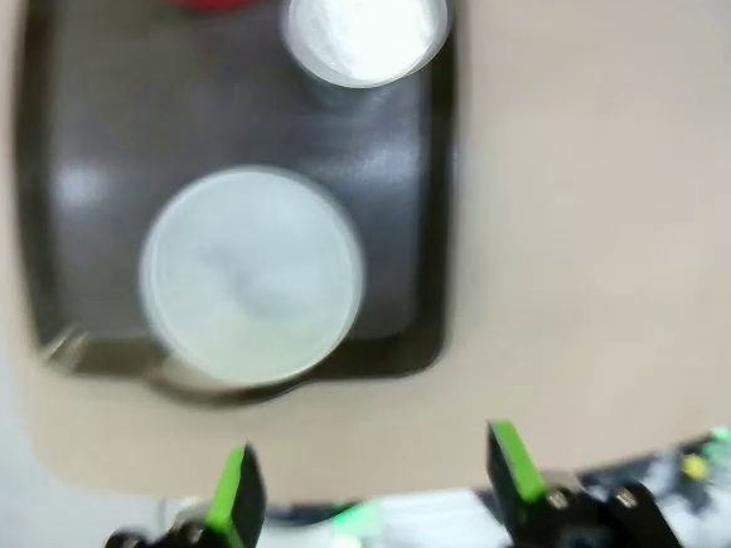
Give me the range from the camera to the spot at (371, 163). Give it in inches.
10.5

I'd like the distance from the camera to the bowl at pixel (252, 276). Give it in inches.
11.0

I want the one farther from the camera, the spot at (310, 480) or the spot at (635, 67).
spot at (310, 480)

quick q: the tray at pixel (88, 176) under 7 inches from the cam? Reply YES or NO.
NO

